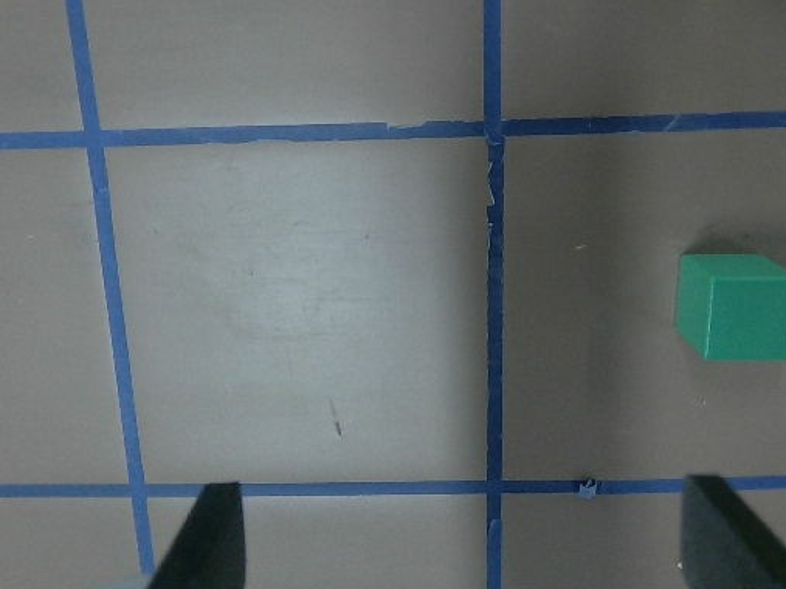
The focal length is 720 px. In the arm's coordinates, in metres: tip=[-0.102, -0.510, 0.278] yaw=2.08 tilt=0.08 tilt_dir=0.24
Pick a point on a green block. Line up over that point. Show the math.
Green block: at (735, 299)
Going straight down, the gripper lands at: (434, 240)
Error right in the picture: about 0.164 m
Error up in the picture: about -0.025 m
Picture right, in the arm's axes = (cos(yaw), sin(yaw)) = (cos(2.08), sin(2.08)) = (-0.487, 0.873)
Picture up, in the arm's axes = (-sin(yaw), cos(yaw)) = (-0.873, -0.487)
Move = error right * picture right + error up * picture up = 0.164 * (-0.487, 0.873) + (-0.025) * (-0.873, -0.487) = (-0.058, 0.155) m
New position = tip + move = (-0.102, -0.510) + (-0.058, 0.155) = (-0.160, -0.355) m
Length of the move = sqrt((-0.058)^2 + 0.155^2) = 0.165 m
Already lined up (within 0.02 m)? 0.165 >= 0.02, so no
